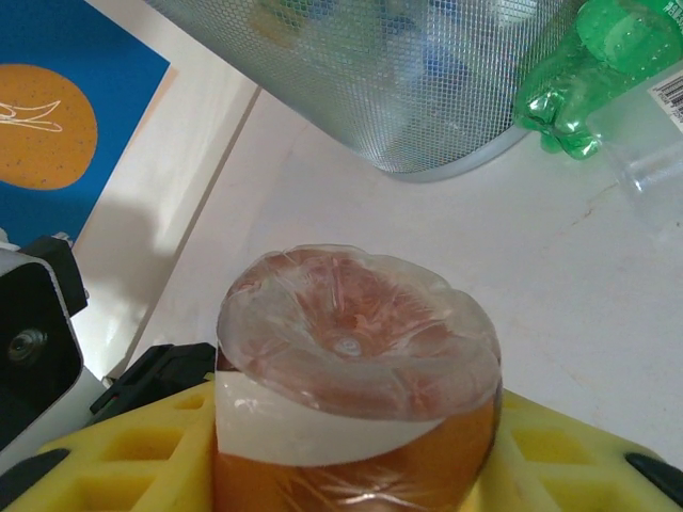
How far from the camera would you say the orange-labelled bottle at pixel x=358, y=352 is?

approx. 7.2 cm

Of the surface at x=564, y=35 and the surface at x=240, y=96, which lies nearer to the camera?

the surface at x=564, y=35

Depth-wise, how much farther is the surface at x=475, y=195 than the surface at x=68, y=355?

approx. 19.5 cm

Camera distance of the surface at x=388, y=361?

approx. 6.7 cm

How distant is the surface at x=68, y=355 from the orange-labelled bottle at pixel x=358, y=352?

approx. 8.9 cm

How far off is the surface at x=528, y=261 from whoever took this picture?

approx. 26.1 cm

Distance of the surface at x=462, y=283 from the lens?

approx. 28.8 cm

